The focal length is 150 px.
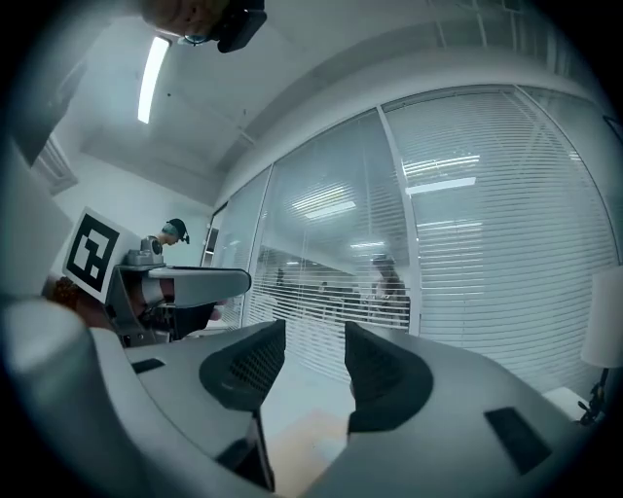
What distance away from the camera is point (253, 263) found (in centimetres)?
110.1

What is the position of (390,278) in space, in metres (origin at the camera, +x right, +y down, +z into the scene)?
(0.295, 0.120, 0.511)

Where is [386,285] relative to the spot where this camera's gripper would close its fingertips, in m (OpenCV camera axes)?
(0.288, 0.093, 0.407)

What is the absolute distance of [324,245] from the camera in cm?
74.1

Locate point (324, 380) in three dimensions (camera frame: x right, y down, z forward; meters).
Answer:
(0.052, 0.597, 0.519)

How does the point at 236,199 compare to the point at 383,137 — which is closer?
the point at 383,137

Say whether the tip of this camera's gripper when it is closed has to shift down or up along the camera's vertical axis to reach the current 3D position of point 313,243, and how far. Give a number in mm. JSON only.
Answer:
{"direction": "up", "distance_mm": 71}

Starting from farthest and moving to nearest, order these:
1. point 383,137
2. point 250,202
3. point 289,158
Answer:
point 250,202 > point 289,158 > point 383,137

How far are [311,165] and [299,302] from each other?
36.00 inches

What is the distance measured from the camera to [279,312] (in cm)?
80.0

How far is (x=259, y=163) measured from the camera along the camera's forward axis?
161.9cm

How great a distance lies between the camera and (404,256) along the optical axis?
19.71 inches

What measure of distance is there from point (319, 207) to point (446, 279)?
2.263 feet

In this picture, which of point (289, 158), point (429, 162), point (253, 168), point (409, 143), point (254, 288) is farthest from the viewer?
point (253, 168)

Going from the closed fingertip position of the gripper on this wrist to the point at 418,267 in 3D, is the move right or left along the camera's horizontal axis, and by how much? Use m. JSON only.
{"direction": "right", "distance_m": 0.373}

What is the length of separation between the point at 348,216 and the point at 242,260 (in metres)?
0.974

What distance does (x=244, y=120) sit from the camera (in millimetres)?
1645

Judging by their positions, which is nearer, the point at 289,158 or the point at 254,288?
the point at 254,288

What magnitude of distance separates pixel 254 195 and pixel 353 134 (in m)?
1.108

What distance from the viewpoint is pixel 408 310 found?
0.439m

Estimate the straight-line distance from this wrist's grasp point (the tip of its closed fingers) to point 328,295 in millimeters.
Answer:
577

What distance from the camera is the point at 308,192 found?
928 millimetres

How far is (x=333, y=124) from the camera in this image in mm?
937

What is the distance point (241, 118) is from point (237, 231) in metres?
1.741

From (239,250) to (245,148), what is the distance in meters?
2.191

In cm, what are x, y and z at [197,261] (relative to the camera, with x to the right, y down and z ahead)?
(-215.1, 26.4, 231.4)

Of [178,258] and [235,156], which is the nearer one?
[178,258]
